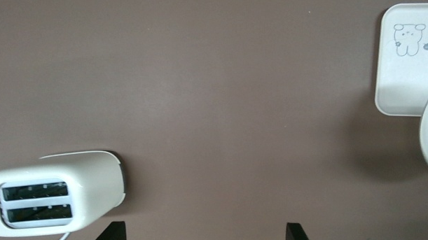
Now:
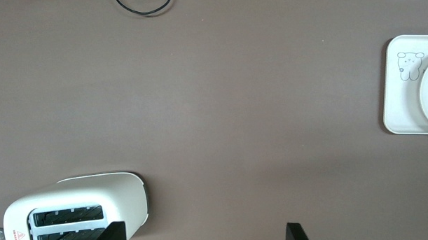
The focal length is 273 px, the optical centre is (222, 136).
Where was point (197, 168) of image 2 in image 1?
[174, 148]
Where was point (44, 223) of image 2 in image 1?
[14, 198]
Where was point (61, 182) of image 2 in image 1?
[40, 159]
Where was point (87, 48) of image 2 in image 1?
[64, 24]
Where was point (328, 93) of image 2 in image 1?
[313, 70]
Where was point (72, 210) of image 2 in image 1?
[44, 186]
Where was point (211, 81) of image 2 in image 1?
[189, 57]
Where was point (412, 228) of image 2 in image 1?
[403, 218]
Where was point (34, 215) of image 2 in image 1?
[4, 189]
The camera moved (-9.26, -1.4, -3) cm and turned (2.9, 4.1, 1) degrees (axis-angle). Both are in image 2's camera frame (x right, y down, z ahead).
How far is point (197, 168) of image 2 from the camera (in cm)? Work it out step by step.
Same point in image 1: (174, 148)
Lens distortion: small
With the camera's turn undone = (174, 148) rotated by (-2.9, -4.1, -1) degrees = (154, 163)
Shift in x = 154 − 197 = -43 px
Pixels from centre = 154 − 222 = -68 px
Depth = (focal length × move right − pixels from centre × move ahead) / shift = (273 × (-9.26) − (-68) × (-3)) / (-43) = (-2527.98 − 204) / (-43) = -2731.98 / (-43) = 63.5 cm
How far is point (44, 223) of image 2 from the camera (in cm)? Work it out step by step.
Same point in image 1: (14, 198)
Lens distortion: small
With the camera's turn undone = (14, 198) rotated by (-2.9, -4.1, -1) degrees = (-21, 221)
Shift in x = -21 − 44 = -65 px
Pixels from centre = -21 − 222 = -243 px
Depth = (focal length × move right − pixels from centre × move ahead) / shift = (273 × (-9.26) − (-243) × (-3)) / (-65) = (-2527.98 − 729) / (-65) = -3256.98 / (-65) = 50.1 cm
